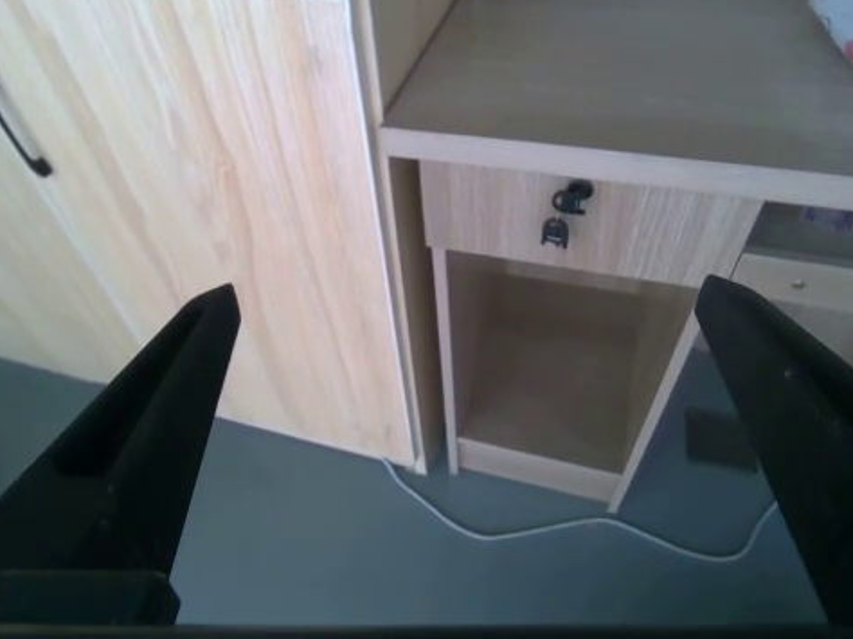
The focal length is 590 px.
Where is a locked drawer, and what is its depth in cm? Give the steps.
Pixel: (655, 234)
Edges: (426, 205), (742, 245)
Size in the image = √((742 − 426)² + (245 − 205)²) = 319 px
Actual size ≈ 28.6 cm
Distance = focal length × actual size ÷ size in the image = 590 × 28.6 ÷ 319 = 52.9 cm
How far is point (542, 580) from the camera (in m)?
0.921
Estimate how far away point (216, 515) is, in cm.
99.1
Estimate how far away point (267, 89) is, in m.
0.505
